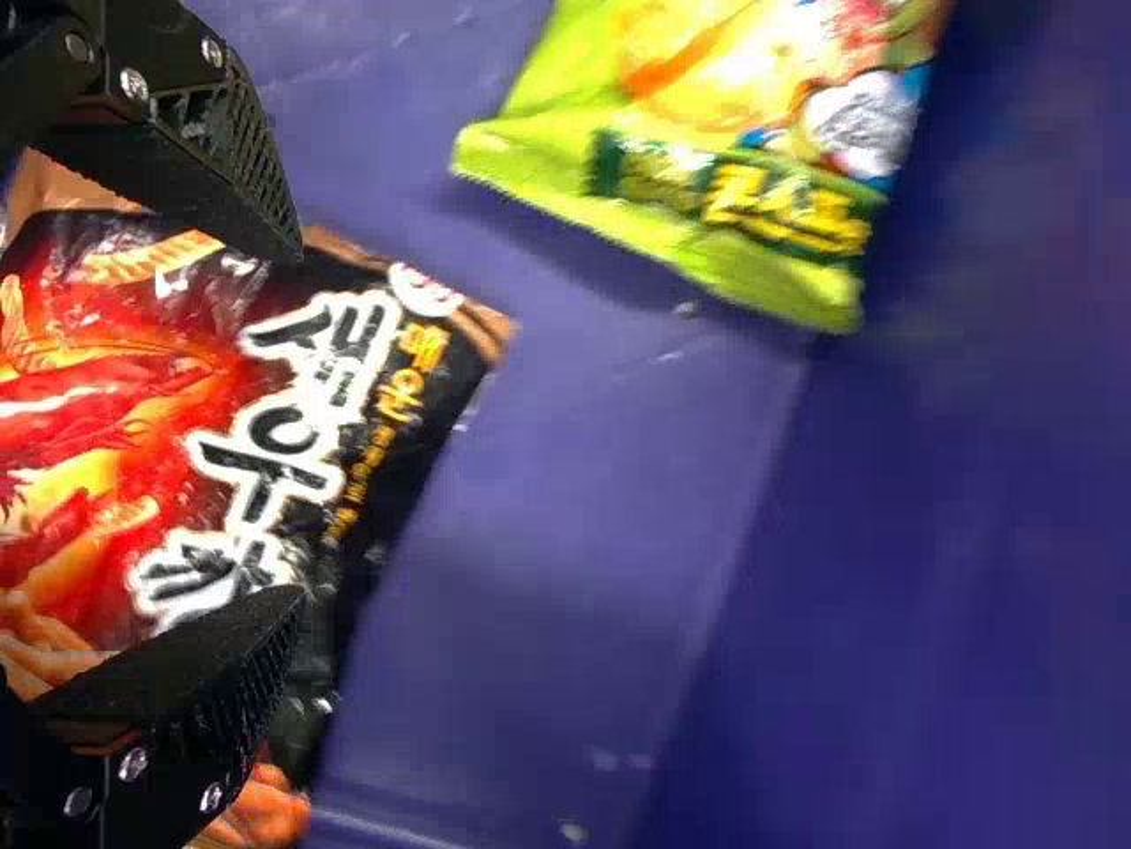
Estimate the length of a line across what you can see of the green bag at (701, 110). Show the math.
Physical span ≈ 14.8 cm
Opposite edges: (528, 58), (897, 170)
Span in pixels = √((897 - 528)² + (170 - 58)²) = 386 px
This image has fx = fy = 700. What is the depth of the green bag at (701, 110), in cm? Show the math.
Depth = focal length · physical span / span in pixels = 700 · 14.8 / 386 = 26.8 cm
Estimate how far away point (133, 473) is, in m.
0.215
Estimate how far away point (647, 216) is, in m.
0.261
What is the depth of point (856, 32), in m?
0.257
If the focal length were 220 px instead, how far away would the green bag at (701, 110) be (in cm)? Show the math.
Depth = focal length · physical span / span in pixels = 220 · 14.8 / 386 = 8.4 cm
